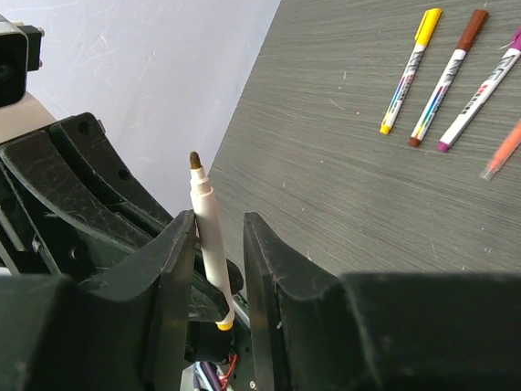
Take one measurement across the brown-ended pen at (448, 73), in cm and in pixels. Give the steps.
Real span ≈ 13.9 cm
Edge pixels: (410, 145), (483, 10)
Span in pixels = √((483 - 410)² + (145 - 10)²) = 153 px
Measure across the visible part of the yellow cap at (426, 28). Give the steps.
Real span ≈ 4.0 cm
Edge pixels: (419, 44), (435, 8)
Span in pixels = √((435 - 419)² + (44 - 8)²) = 39 px
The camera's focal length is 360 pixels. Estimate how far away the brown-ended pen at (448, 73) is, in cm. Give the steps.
Depth = focal length · real span / span in pixels = 360 · 13.9 / 153 = 32.7 cm
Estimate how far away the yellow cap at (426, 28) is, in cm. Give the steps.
Depth = focal length · real span / span in pixels = 360 · 4.0 / 39 = 36.9 cm
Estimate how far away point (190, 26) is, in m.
0.667
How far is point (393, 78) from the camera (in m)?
0.404
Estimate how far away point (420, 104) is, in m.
0.367
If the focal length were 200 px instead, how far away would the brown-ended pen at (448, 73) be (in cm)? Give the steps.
Depth = focal length · real span / span in pixels = 200 · 13.9 / 153 = 18.2 cm
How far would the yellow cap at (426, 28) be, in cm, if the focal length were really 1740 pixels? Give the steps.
Depth = focal length · real span / span in pixels = 1740 · 4.0 / 39 = 178.5 cm
